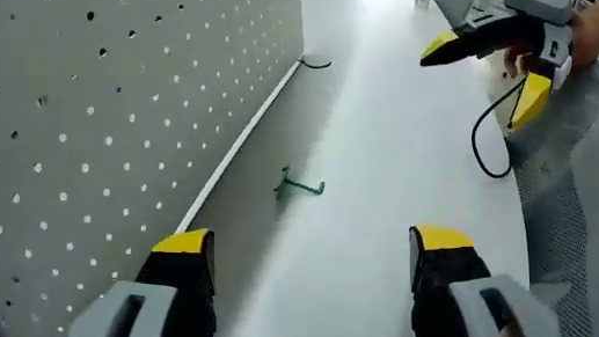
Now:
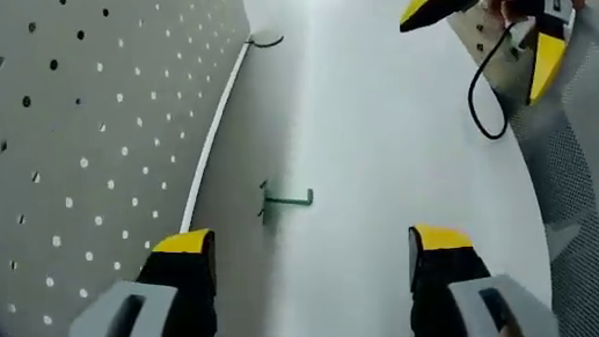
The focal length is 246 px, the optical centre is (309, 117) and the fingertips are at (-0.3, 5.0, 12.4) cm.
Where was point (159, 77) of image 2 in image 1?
[209, 75]
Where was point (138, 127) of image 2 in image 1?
[182, 108]
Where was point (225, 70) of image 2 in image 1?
[269, 84]
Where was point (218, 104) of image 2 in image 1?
[256, 112]
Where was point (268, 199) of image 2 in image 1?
[286, 180]
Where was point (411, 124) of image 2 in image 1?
[421, 150]
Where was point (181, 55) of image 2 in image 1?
[233, 61]
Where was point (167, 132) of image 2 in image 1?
[206, 120]
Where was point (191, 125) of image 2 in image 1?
[227, 123]
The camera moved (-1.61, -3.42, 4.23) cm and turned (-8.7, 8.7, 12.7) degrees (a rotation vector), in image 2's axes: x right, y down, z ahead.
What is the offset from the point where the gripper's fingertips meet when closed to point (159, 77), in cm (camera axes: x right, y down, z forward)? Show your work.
Same point in image 1: (209, 75)
Lens distortion: too large to triangulate
Depth by eye ≈ 17.0 cm
Right of the camera ≈ -12.2 cm
Down from the camera ≈ -3.3 cm
From the fingertips = (right, down, depth) − fingertips = (-12.2, -3.3, 17.0) − (-0.3, 5.0, 12.4) = (-11.9, -8.3, 4.6) cm
If I closed now, would that point be between the fingertips? no
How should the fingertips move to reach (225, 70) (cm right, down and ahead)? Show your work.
Same point in image 1: (269, 84)
Lens distortion: too large to triangulate
Depth by eye ≈ 29.7 cm
Right of the camera ≈ -10.8 cm
Down from the camera ≈ -6.1 cm
From the fingertips = (right, down, depth) − fingertips = (-10.8, -6.1, 29.7) − (-0.3, 5.0, 12.4) = (-10.5, -11.1, 17.3) cm
If I closed now, would that point be between the fingertips? no
